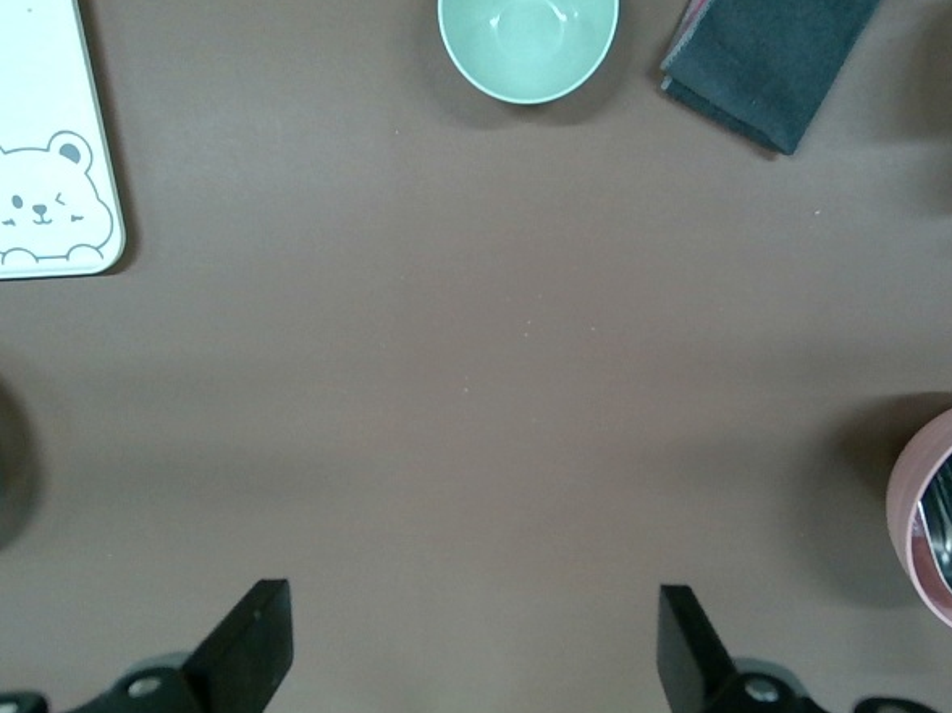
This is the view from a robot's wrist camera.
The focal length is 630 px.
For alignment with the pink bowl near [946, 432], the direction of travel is right.
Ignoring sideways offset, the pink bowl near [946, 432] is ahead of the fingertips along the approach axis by 11in.
